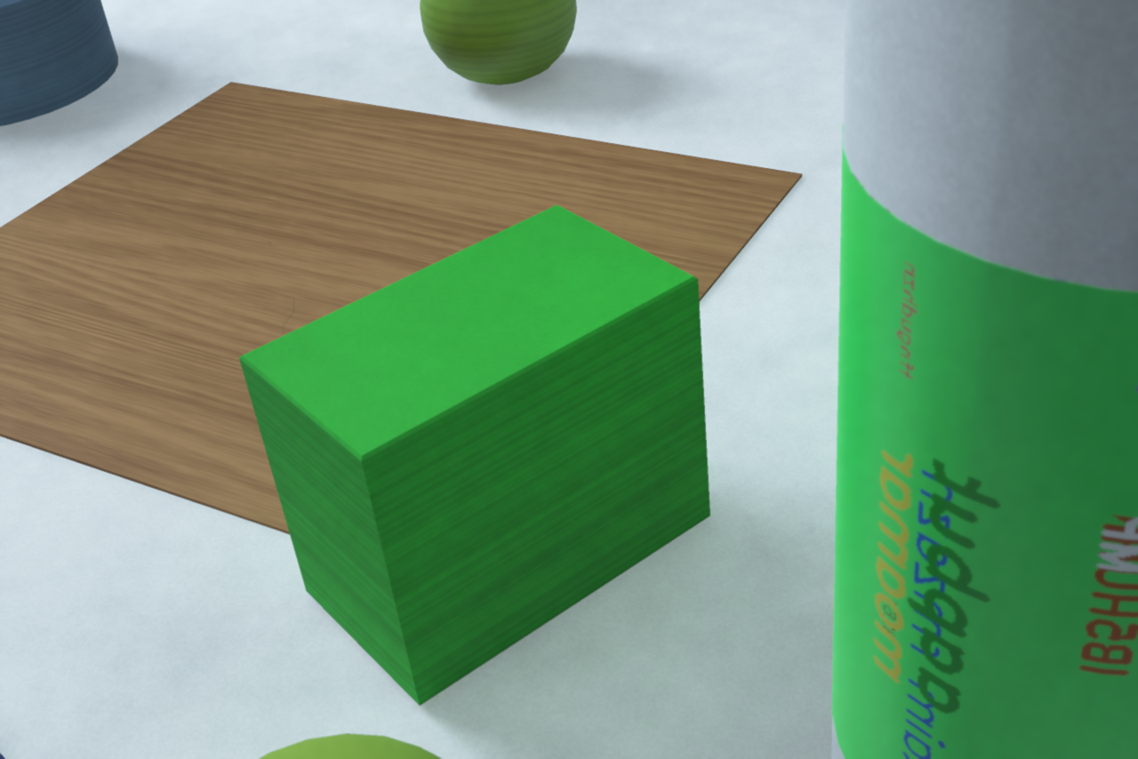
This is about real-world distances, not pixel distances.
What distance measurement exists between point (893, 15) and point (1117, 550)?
0.229 ft

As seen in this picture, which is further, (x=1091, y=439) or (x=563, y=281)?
(x=563, y=281)

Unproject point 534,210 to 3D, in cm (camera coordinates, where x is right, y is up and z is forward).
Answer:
(-1.2, 5.8, 48.4)

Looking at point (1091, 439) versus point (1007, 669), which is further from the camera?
point (1007, 669)

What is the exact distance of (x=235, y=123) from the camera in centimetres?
56.5

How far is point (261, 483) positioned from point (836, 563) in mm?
198

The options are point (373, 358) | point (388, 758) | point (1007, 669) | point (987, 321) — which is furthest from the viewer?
point (373, 358)

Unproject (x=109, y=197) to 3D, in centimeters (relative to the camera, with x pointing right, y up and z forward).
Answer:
(-17.1, 6.8, 52.3)

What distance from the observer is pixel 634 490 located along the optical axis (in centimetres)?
32.4

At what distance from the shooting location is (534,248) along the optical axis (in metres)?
0.323

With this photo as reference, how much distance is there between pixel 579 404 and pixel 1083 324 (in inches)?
6.13

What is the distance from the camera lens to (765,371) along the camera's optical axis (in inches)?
15.63

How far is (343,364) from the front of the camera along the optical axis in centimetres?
29.3

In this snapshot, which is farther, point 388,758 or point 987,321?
point 388,758

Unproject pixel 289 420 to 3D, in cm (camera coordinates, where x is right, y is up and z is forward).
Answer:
(-5.8, -0.9, 29.1)

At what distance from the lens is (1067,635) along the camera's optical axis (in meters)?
0.181

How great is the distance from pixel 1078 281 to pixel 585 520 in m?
0.178

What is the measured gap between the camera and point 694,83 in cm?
55.7

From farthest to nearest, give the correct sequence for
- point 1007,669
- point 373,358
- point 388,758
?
point 373,358
point 388,758
point 1007,669

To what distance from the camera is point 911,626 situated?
0.198 metres

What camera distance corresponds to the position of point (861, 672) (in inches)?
8.59

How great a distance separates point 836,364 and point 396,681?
158 millimetres

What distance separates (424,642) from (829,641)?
0.090 m
